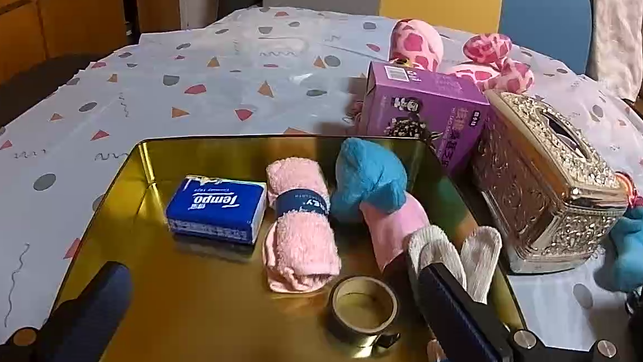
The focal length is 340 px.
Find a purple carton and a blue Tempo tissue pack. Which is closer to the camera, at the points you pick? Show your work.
Purple carton: at (422, 109), depth ≈ 29.0 cm
Blue Tempo tissue pack: at (217, 211), depth ≈ 25.9 cm
Depths: 25.9 < 29.0
Closer: blue Tempo tissue pack
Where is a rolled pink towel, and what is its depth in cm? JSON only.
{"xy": [298, 232], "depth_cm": 23.3}
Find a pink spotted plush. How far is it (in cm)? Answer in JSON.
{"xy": [490, 49], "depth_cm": 36.2}
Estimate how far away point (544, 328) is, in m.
0.19
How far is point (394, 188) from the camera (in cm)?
21.9
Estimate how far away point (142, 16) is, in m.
1.15
